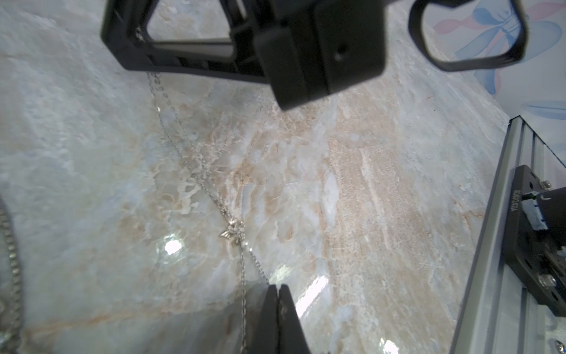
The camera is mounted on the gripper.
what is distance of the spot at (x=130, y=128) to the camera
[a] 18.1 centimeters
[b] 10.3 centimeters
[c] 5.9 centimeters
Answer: b
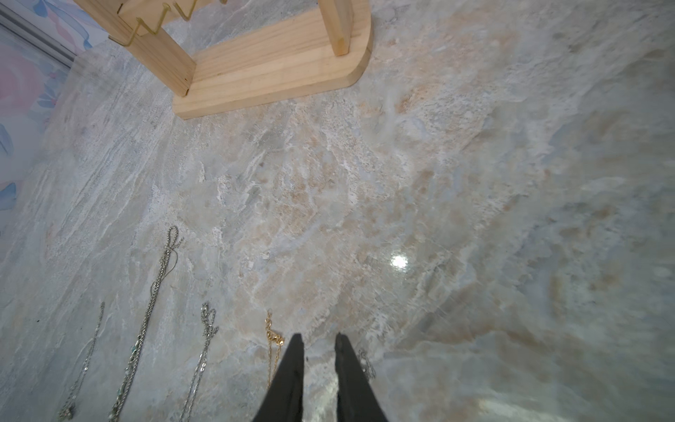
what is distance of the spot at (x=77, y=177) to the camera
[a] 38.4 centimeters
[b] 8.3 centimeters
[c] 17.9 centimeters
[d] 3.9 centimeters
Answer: a
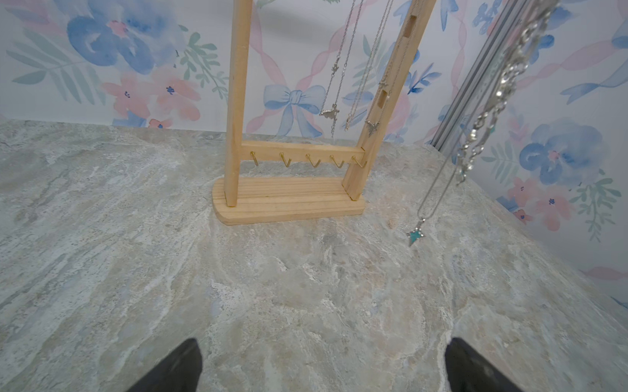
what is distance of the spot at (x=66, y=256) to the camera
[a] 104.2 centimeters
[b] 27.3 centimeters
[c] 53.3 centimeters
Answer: b
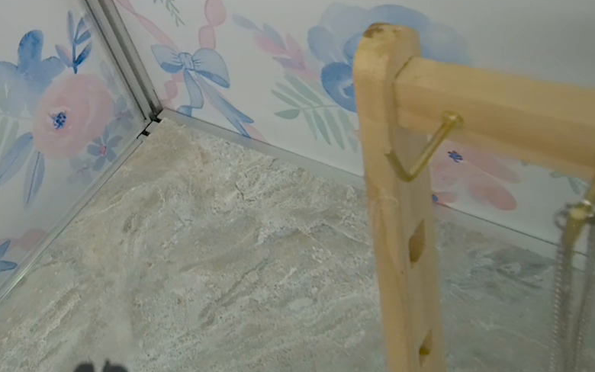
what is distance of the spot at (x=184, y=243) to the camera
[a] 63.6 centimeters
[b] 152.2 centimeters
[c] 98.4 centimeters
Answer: a
